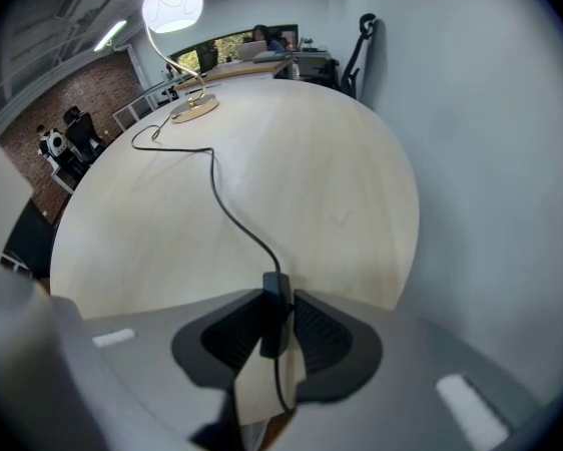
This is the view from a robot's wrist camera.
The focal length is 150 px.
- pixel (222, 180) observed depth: 19 cm.
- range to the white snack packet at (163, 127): Not in frame.
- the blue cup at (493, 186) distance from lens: Blue cup not found.
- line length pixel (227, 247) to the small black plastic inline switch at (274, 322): 8 cm.
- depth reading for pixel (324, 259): 13 cm.
